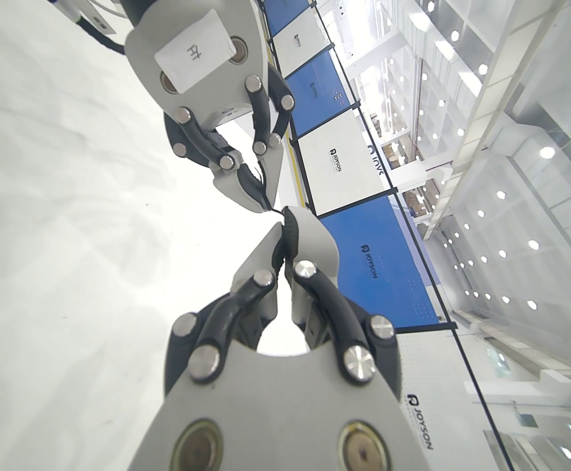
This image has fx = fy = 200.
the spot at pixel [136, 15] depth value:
0.096 meters
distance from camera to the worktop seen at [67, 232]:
0.193 meters
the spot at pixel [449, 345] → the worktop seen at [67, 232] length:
1.967 meters
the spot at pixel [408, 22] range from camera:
3.663 meters
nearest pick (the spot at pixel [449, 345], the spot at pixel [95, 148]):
the spot at pixel [95, 148]
